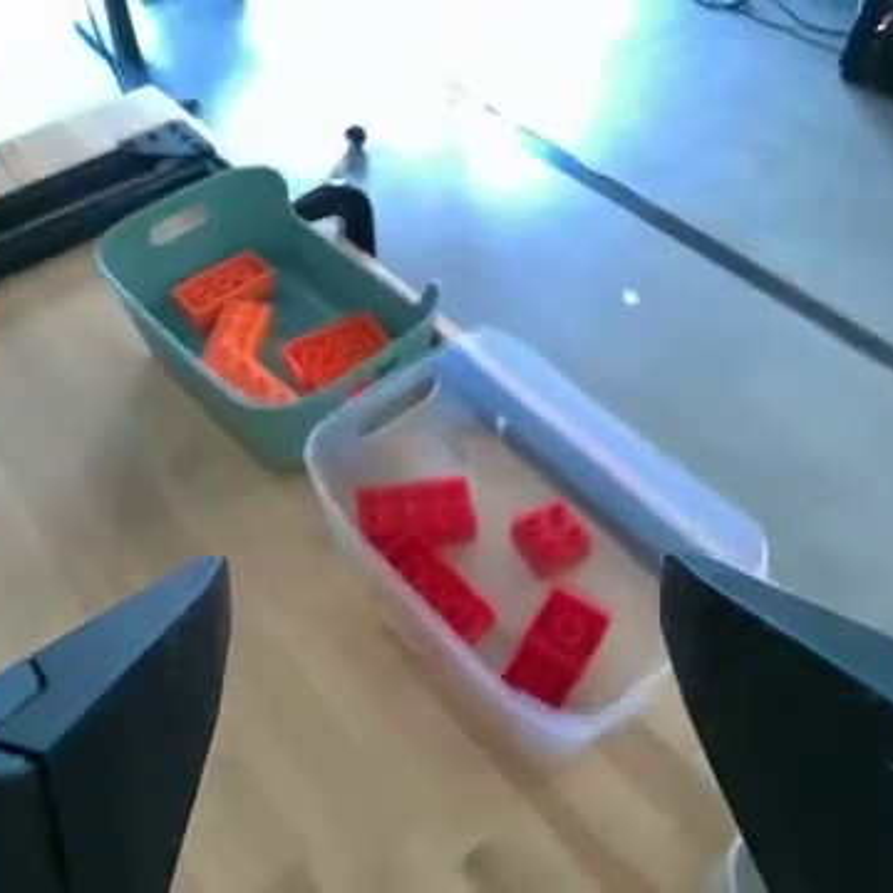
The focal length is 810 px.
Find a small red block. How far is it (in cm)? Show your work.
Location: (551, 544)
Edges: (520, 552), (582, 521)
Size in pixels = √((582 − 520)² + (552 − 521)²) = 69 px
Physical size ≈ 3.8 cm
Distance from the camera = focal length × physical size ÷ size in pixels = 810 × 3.8 ÷ 69 = 44.6 cm
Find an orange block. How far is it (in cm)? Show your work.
Location: (239, 281)
Edges: (181, 312), (270, 267)
Size in pixels = √((270 − 181)² + (312 − 267)²) = 100 px
Physical size ≈ 7.2 cm
Distance from the camera = focal length × physical size ÷ size in pixels = 810 × 7.2 ÷ 100 = 58.3 cm
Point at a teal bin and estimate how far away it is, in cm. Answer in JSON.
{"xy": [226, 214], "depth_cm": 56.1}
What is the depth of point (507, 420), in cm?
49.0
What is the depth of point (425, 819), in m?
0.369
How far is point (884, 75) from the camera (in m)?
2.451
